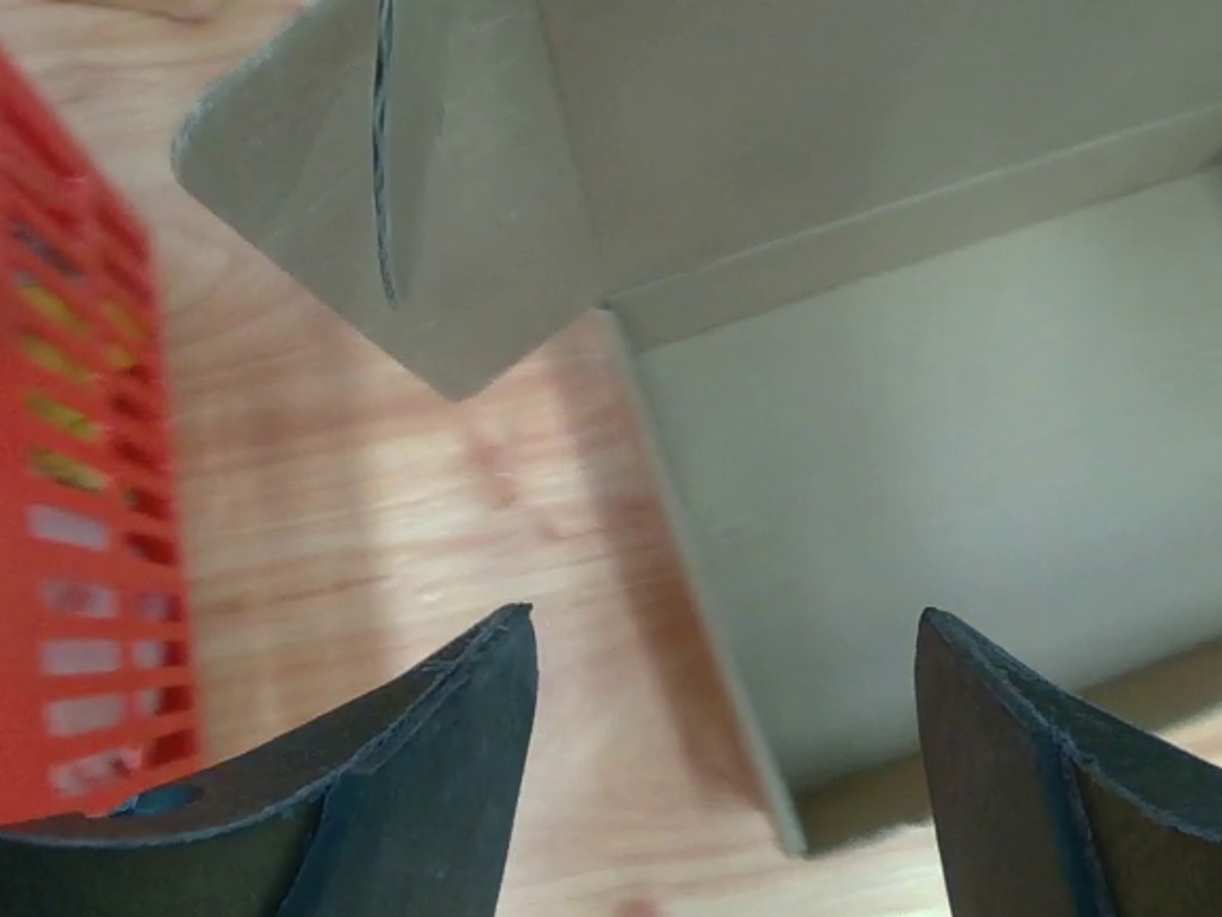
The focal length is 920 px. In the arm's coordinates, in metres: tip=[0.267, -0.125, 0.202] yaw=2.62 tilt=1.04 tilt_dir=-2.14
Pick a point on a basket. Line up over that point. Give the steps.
Basket: at (7, 710)
Where the gripper would land: (678, 640)
Error right in the picture ≈ -0.147 m
Error up in the picture ≈ -0.019 m
Picture right, in the arm's axes = (cos(yaw), sin(yaw)) = (cos(2.62), sin(2.62)) = (-0.867, 0.498)
Picture up, in the arm's axes = (-sin(yaw), cos(yaw)) = (-0.498, -0.867)
Move = error right × picture right + error up × picture up = -0.147 × (-0.867, 0.498) + (-0.019) × (-0.498, -0.867) = (0.137, -0.057) m
New position = tip + move = (0.267, -0.125) + (0.137, -0.057) = (0.404, -0.182) m
Length of the move = √(0.137² + (-0.057)²) = 0.148 m
Lined up before the move (within 0.02 m)? 0.148 ≥ 0.02, so no
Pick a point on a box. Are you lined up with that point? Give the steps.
Box: at (976, 243)
Where the gripper would land: (678, 640)
Error right in the picture ≈ 0.116 m
Error up in the picture ≈ 0.159 m
Picture right, in the arm's axes = (cos(yaw), sin(yaw)) = (cos(2.62), sin(2.62)) = (-0.867, 0.498)
Picture up, in the arm's axes = (-sin(yaw), cos(yaw)) = (-0.498, -0.867)
Move = error right × picture right + error up × picture up = 0.116 × (-0.867, 0.498) + 0.159 × (-0.498, -0.867) = (-0.180, -0.080) m
New position = tip + move = (0.267, -0.125) + (-0.180, -0.080) = (0.087, -0.205) m
Length of the move = √((-0.180)² + (-0.080)²) = 0.197 m
Lined up (within 0.02 m)? 0.197 ≥ 0.02, so no
